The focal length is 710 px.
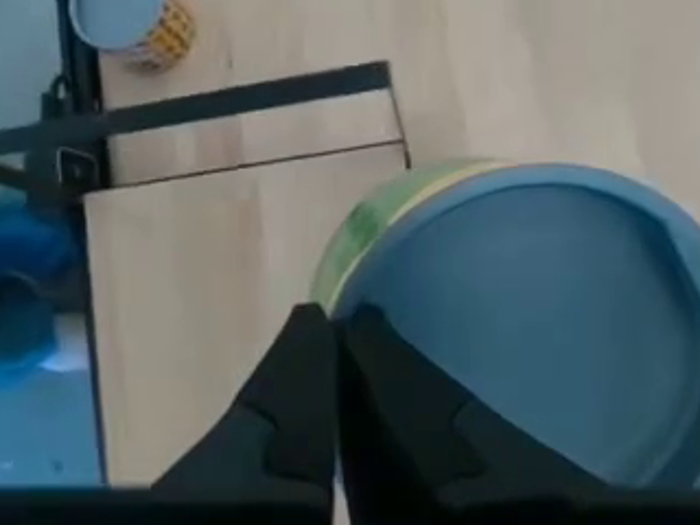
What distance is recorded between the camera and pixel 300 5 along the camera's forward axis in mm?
455

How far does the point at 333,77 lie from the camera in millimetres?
268

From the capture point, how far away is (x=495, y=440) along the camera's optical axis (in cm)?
6.5

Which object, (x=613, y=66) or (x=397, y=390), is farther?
(x=613, y=66)

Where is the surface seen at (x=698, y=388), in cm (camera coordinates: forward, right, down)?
(12.9, 5.9, 2.1)

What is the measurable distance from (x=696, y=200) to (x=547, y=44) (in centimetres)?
12.4

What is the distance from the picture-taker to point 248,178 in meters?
0.411

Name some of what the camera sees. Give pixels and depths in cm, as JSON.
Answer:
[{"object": "green-sided can", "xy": [534, 333], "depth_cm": 12.4}]

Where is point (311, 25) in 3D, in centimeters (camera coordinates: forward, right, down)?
(45.4, -2.6, -15.6)

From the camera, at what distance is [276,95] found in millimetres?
271

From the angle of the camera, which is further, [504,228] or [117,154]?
[117,154]

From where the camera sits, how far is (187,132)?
1.525ft

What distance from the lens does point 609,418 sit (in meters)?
0.129

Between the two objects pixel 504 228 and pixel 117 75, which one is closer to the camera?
pixel 504 228

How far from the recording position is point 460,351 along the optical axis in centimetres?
12.3

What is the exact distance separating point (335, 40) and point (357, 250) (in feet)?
1.211

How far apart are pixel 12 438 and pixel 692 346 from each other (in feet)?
4.877

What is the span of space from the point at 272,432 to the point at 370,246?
49 mm
